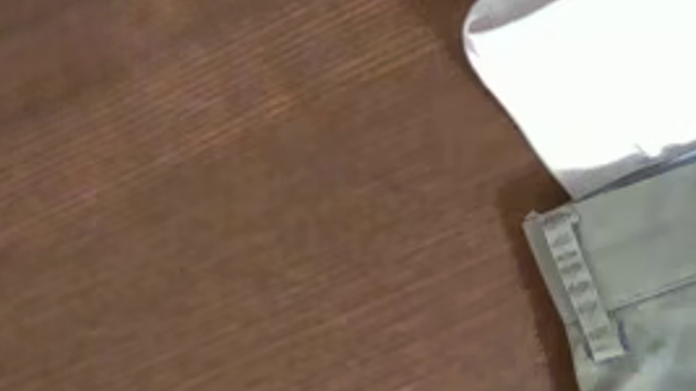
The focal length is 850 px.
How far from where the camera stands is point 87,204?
12.33 inches

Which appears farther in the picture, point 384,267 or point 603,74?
point 384,267

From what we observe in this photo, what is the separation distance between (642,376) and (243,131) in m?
0.163

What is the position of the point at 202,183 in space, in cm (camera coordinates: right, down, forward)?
(-5.1, -0.3, 31.1)

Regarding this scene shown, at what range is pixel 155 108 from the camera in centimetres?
31.8

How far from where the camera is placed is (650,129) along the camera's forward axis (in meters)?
0.280

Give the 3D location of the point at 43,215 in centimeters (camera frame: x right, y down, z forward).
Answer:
(-10.8, 0.8, 31.4)

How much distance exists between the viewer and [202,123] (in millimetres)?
316

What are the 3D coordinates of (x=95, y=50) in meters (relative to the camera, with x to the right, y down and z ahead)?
(-0.091, -0.051, 0.324)

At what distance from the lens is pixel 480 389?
0.947 ft

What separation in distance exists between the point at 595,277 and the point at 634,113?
2.21 inches

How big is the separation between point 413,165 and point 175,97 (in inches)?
3.51

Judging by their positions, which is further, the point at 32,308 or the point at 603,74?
the point at 32,308

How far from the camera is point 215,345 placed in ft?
0.983

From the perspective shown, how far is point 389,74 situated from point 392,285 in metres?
0.077

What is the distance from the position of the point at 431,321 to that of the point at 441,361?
14 mm

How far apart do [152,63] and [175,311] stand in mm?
91

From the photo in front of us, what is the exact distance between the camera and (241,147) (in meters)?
0.313

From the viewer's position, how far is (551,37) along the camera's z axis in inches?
10.74

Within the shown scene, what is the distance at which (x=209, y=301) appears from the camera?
0.993ft
